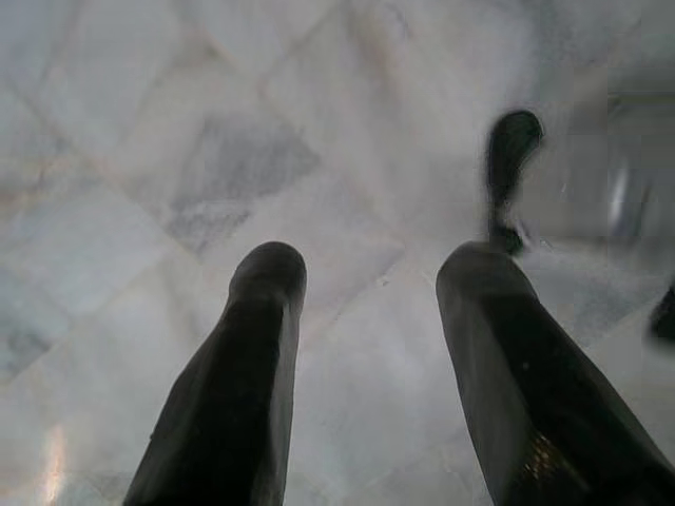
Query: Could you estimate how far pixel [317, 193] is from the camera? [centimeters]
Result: 59.2 centimeters from the camera.
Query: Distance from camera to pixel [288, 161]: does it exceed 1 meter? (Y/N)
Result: N
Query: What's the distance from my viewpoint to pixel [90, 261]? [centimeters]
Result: Depth: 64.1 centimeters.
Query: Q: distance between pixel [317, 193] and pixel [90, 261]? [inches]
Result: That's roughly 14.6 inches.
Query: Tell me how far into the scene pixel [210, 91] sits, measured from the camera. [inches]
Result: Close to 22.3 inches.
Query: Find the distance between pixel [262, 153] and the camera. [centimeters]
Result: Looks like 58.7 centimeters.
